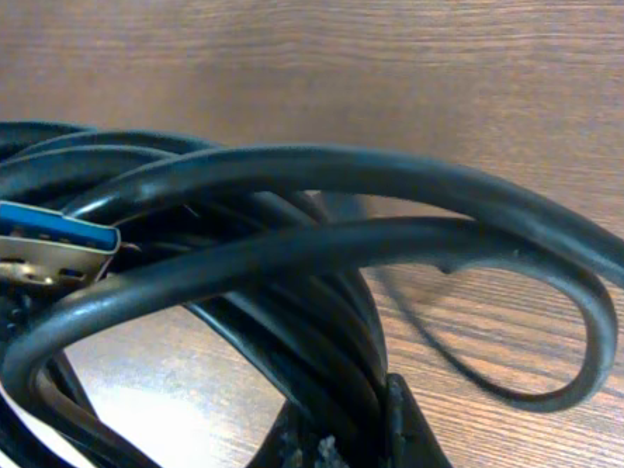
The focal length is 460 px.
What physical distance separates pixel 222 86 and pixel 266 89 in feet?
0.12

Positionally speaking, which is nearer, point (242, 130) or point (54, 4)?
point (242, 130)

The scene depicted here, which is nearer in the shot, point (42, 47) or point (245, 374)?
point (245, 374)

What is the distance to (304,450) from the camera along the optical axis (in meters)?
0.06

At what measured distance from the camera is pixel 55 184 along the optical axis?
3.23 inches

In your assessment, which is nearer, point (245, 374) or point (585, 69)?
point (585, 69)

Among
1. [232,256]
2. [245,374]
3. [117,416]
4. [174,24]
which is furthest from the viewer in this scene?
[174,24]

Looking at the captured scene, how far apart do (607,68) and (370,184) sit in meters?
0.22

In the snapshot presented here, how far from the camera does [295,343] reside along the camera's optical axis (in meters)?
0.08

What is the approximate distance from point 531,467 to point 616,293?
9.1cm

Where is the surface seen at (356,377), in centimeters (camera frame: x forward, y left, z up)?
(8.6, -0.9, -2.7)

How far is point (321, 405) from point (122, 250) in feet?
0.14

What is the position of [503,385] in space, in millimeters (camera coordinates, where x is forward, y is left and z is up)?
(213, -93, -74)

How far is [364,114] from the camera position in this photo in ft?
0.90

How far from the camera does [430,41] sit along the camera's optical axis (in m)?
0.27

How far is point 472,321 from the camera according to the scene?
0.738 feet

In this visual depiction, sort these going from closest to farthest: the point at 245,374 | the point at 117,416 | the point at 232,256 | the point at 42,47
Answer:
the point at 232,256
the point at 245,374
the point at 117,416
the point at 42,47

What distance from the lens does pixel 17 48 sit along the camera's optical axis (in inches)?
16.84

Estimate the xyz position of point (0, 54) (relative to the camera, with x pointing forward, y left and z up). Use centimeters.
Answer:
(43.6, 27.5, 16.0)

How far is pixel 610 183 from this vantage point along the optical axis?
211mm

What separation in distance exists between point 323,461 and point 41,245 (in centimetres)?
5.4

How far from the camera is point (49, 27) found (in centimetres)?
41.7

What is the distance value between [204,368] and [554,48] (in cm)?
27.3
